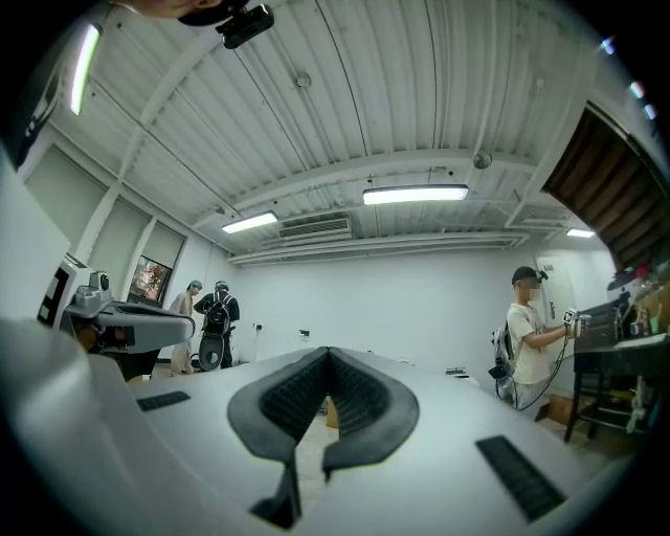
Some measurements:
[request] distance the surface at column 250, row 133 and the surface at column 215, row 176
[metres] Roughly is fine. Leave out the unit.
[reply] 0.91
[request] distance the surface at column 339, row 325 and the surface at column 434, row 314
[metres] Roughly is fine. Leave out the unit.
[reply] 1.55
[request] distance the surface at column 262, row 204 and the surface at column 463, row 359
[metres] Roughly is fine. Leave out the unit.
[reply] 3.92
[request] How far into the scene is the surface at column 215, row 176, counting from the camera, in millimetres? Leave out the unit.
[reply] 1699
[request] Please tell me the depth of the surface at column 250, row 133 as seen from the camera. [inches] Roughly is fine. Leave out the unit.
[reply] 48
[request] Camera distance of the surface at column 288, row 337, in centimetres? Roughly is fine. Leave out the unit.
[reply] 279
